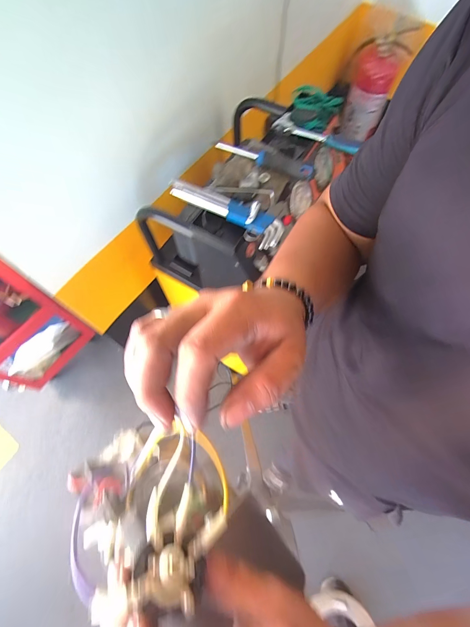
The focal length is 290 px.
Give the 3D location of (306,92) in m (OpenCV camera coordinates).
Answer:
(0.152, -0.471, 0.626)

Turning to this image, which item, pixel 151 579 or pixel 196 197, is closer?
pixel 151 579

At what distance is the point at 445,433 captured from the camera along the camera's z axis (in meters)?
0.25

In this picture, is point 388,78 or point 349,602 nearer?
point 349,602

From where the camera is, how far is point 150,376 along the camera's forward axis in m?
0.15

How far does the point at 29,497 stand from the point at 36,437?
234 millimetres

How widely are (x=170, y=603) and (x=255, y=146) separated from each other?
618 millimetres

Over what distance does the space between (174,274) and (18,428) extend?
3.720ft

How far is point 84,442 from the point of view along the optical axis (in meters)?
1.26

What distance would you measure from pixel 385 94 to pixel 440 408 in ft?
4.35

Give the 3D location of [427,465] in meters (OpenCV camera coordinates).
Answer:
(0.169, 0.134, 0.248)

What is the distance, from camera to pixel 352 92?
1.12 metres

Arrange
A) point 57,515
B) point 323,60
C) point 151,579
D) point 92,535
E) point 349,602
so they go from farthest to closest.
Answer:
1. point 57,515
2. point 323,60
3. point 349,602
4. point 92,535
5. point 151,579

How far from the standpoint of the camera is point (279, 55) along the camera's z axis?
86.8 cm

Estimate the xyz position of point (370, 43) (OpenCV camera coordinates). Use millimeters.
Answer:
(476, -947, 1038)

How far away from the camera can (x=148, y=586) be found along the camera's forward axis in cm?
14.0

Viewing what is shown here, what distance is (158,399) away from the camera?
15.1 centimetres

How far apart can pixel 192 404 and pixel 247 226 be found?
0.39 m

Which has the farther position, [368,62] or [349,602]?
[368,62]

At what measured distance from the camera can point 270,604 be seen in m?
0.15

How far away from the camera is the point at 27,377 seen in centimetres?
118.2

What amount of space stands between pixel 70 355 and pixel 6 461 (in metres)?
0.50

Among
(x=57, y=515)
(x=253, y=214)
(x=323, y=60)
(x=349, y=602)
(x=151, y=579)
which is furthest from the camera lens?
(x=57, y=515)
